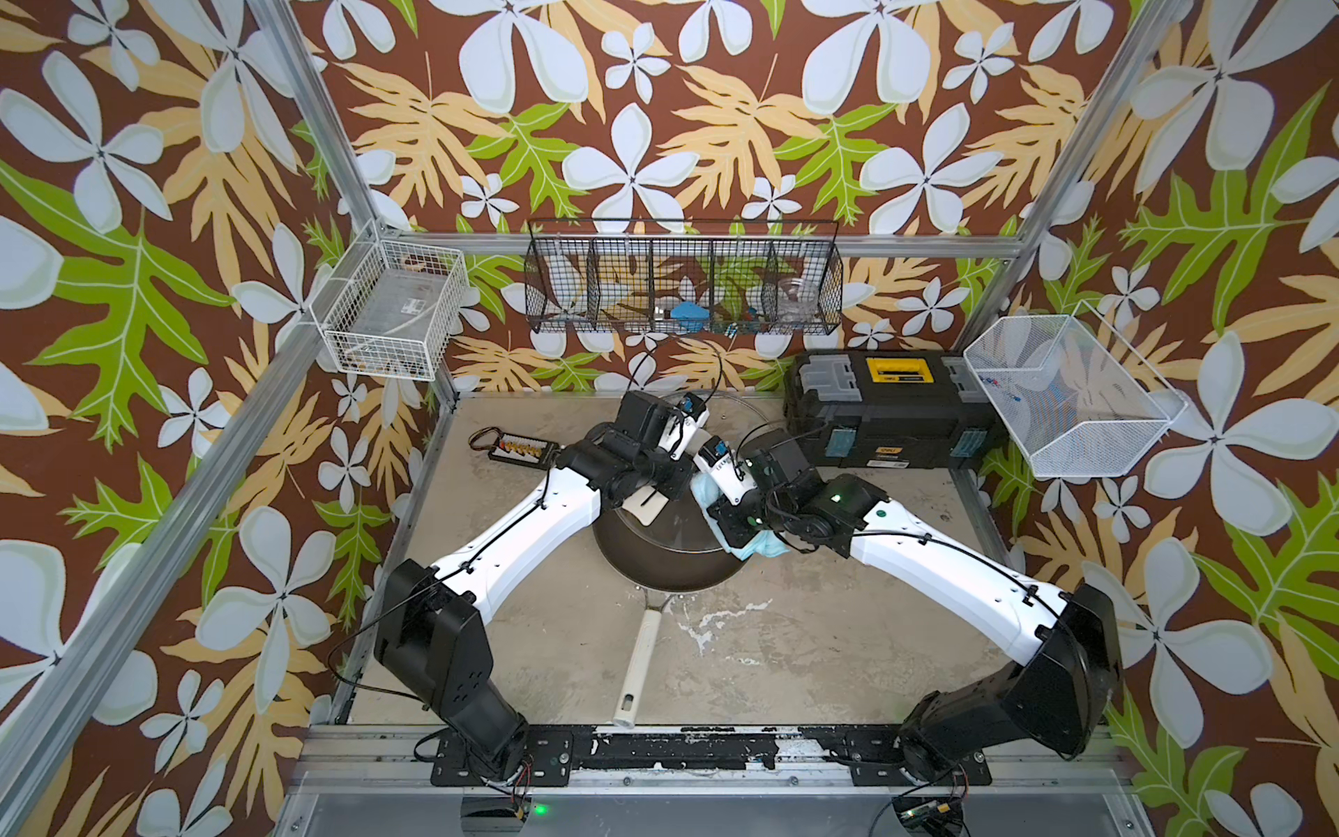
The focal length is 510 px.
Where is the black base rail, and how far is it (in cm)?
(575, 753), 75.6 cm
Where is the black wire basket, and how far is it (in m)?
(654, 275), 0.988 m
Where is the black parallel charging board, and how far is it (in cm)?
(511, 448), 110.9 cm
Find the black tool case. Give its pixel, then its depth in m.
(929, 409), 0.973 m
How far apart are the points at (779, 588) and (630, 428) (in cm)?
48.3
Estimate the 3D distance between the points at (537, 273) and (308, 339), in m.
0.401
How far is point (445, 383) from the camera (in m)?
1.210
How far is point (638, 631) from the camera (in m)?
0.781
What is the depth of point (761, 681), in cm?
83.1
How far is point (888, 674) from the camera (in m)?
0.838
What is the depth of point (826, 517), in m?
0.549
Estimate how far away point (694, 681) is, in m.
0.829
